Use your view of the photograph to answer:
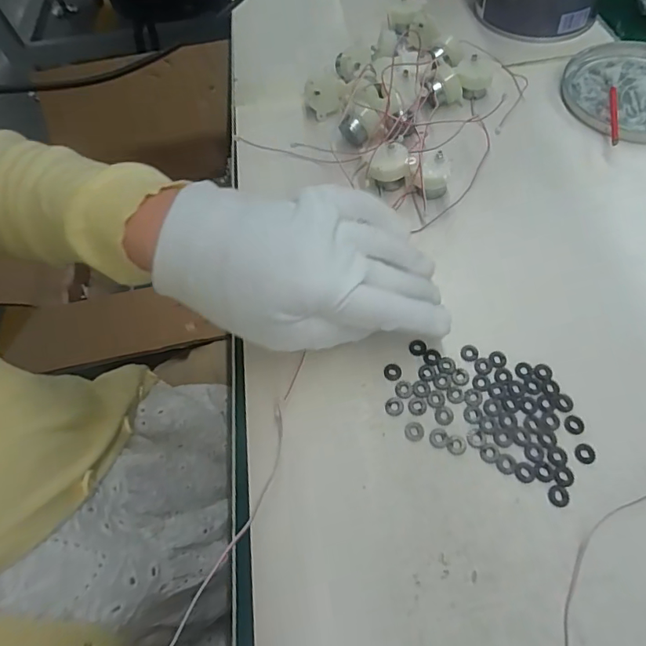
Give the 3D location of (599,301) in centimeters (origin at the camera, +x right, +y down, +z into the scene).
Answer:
(18.3, -1.5, 29.2)

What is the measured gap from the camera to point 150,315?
60.3cm

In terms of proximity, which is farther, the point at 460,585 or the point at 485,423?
the point at 485,423

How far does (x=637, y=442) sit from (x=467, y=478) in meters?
0.10

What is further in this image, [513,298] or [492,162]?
[492,162]

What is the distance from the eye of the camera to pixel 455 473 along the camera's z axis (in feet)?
0.85

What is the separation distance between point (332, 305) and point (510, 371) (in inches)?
4.71

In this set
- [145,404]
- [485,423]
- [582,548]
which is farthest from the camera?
[145,404]

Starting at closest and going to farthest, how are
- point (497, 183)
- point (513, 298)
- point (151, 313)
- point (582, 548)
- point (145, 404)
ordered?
point (582, 548), point (513, 298), point (497, 183), point (145, 404), point (151, 313)

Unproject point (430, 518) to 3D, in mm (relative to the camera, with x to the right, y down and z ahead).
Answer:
(57, 99, 250)

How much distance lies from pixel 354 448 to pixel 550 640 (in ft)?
0.41

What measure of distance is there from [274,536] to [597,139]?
14.69 inches

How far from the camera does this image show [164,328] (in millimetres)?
594

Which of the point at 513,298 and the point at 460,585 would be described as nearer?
the point at 460,585

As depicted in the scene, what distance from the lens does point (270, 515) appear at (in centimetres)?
25.9

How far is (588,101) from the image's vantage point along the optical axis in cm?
37.8

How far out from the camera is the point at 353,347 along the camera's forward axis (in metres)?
0.29

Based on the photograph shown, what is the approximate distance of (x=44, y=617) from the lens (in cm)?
23.6

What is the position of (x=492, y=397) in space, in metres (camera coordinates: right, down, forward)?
(0.100, 0.042, 0.273)

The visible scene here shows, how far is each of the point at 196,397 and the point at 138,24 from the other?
1.07 metres

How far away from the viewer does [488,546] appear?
0.792 ft

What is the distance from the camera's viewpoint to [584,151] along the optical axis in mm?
352
